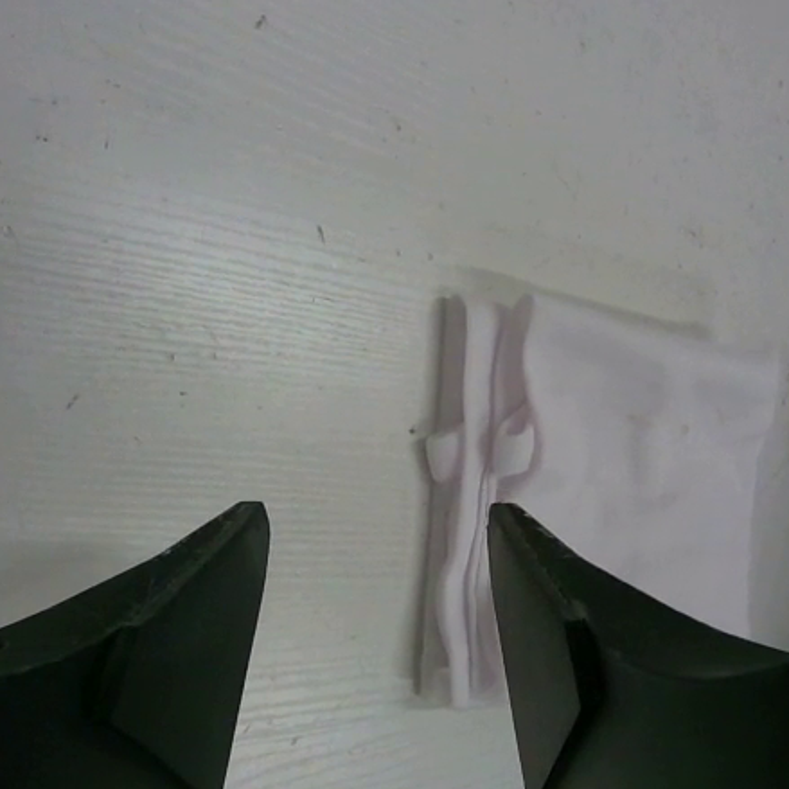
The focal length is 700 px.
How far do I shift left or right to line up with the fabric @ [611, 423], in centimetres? Right: 9.1 centimetres.
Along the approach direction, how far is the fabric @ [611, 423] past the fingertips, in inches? Approximately 4.0 inches.
